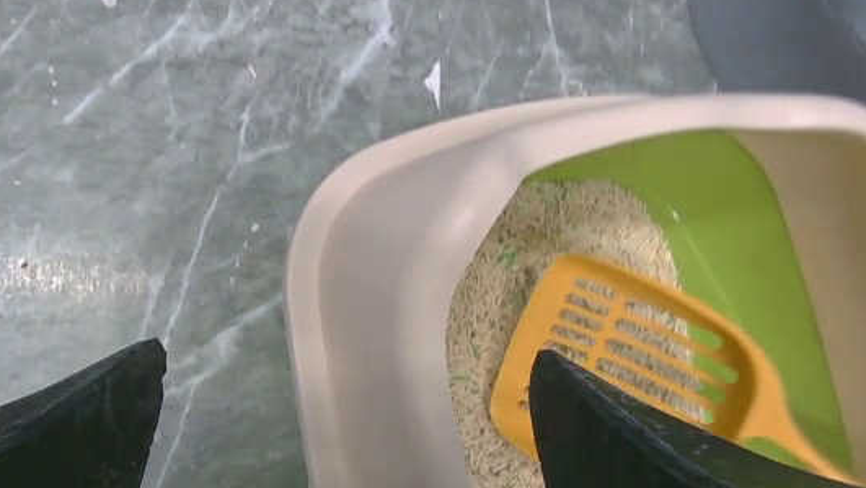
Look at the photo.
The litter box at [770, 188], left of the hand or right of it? right
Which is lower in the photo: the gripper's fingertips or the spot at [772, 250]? the gripper's fingertips
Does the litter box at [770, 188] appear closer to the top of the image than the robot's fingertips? yes
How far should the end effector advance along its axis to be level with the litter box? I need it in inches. 6.6
